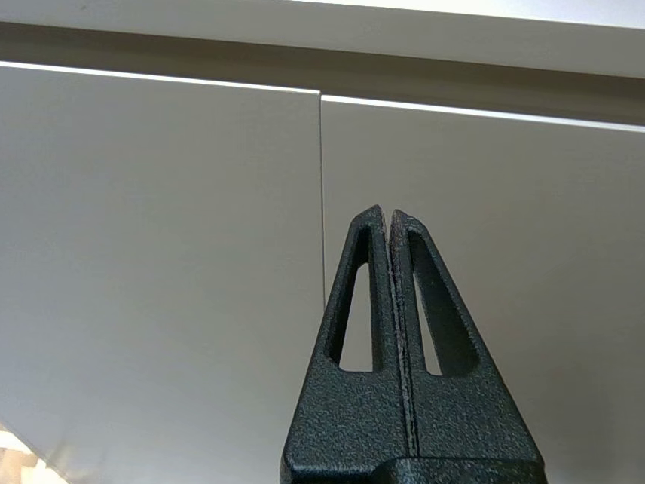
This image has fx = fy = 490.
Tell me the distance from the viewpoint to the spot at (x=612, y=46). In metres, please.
0.228 metres.
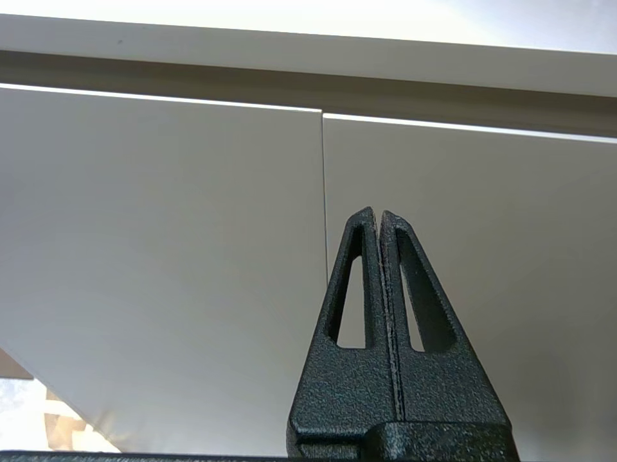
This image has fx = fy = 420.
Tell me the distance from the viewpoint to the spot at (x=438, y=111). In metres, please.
0.260 metres.
